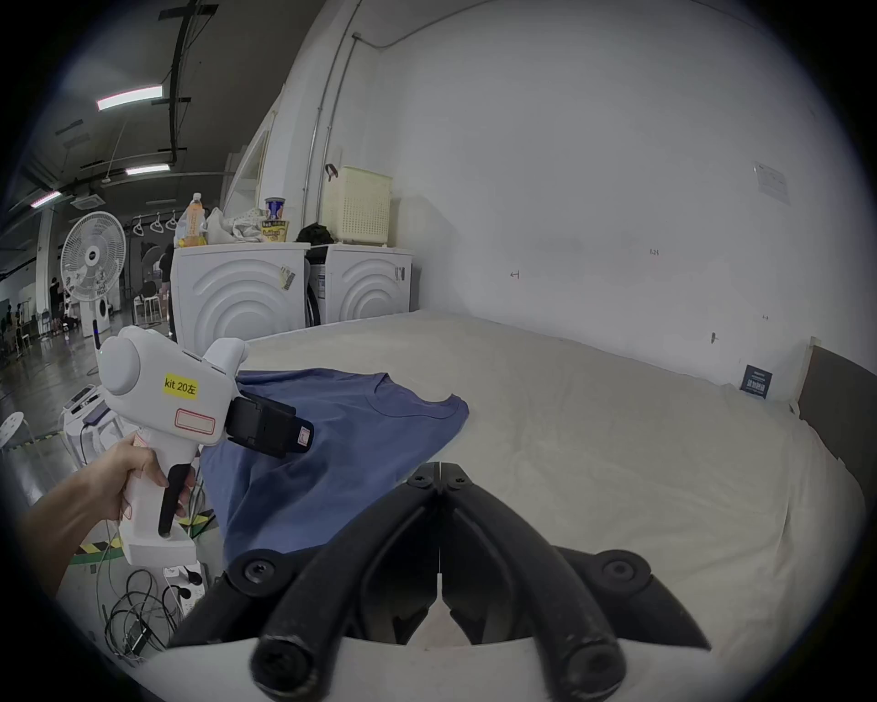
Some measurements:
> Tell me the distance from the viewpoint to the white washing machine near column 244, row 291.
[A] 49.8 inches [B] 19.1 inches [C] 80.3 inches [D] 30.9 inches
[D] 30.9 inches
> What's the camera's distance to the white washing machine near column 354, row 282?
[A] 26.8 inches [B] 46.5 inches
[B] 46.5 inches
